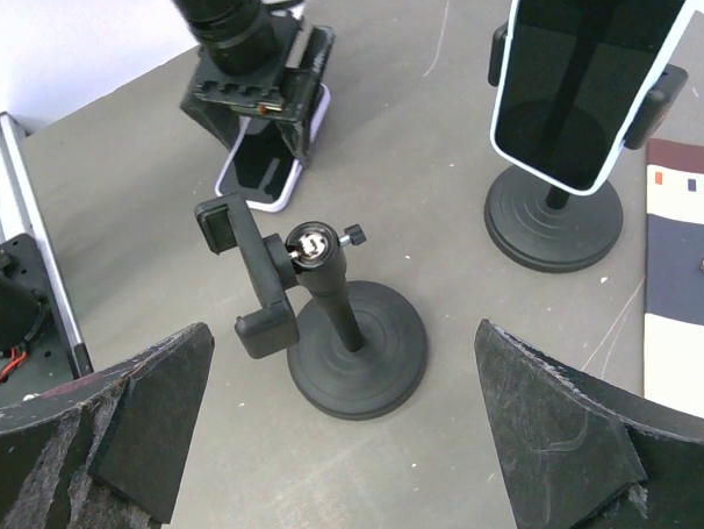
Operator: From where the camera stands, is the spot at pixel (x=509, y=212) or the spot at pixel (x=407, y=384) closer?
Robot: The spot at pixel (x=407, y=384) is closer.
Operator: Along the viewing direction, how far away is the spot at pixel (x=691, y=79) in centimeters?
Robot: It's 44.1 cm away.
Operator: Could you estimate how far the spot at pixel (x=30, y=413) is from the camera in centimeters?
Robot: It's about 7.8 cm away.
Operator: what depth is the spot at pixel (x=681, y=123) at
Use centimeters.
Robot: Looks like 42.0 cm.
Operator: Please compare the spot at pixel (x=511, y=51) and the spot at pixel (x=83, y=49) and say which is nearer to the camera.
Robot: Looks like the spot at pixel (x=511, y=51).
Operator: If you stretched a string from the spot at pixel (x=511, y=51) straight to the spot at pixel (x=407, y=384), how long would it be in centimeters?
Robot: About 22.8 cm, straight-line.
